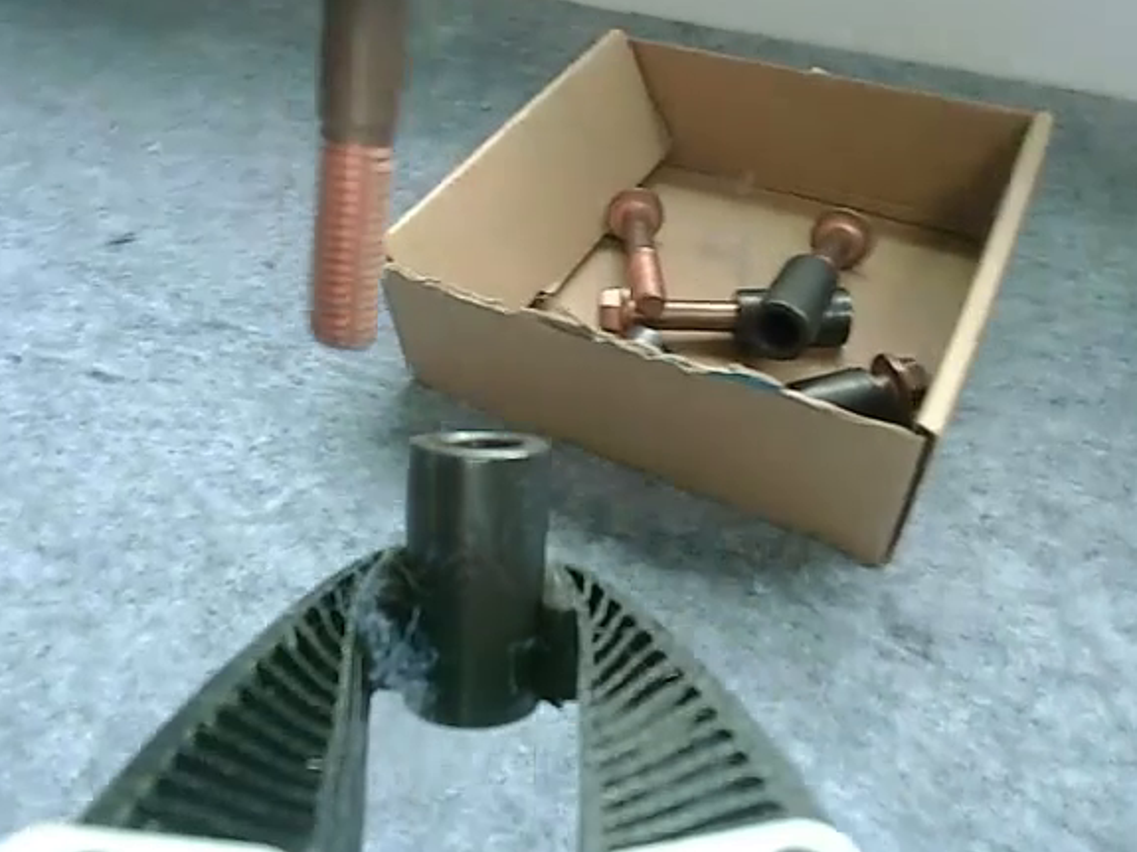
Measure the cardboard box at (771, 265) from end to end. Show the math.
Real size ≈ 15.4 cm
Endpoints: (477, 151), (976, 346)
Apparent size = √((976 - 477)² + (346 - 151)²) = 536 px
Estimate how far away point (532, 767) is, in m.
0.197
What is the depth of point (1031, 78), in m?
0.393
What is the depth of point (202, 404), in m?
0.286
